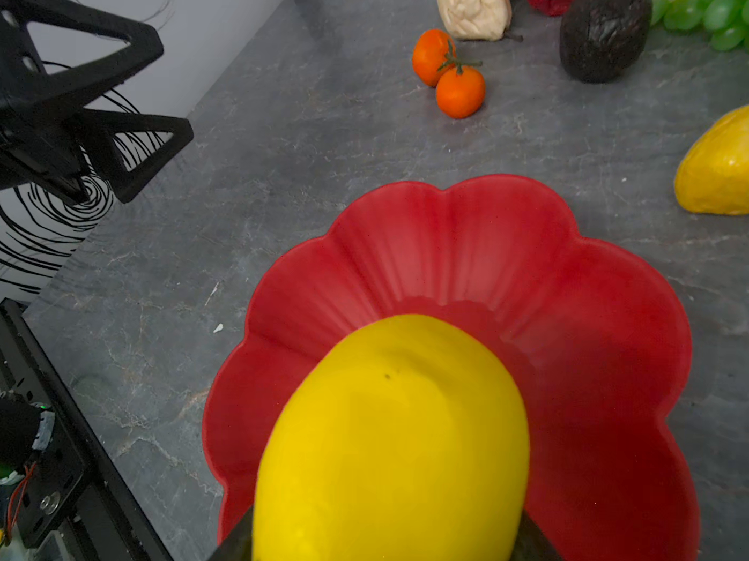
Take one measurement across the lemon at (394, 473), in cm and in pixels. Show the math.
Physical size ≈ 5.5 cm
Edge pixels: (259, 473), (527, 473)
Size in the image = 527 - 259 = 268 px
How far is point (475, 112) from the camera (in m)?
0.33
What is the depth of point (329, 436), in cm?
6.8
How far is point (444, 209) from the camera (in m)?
0.23
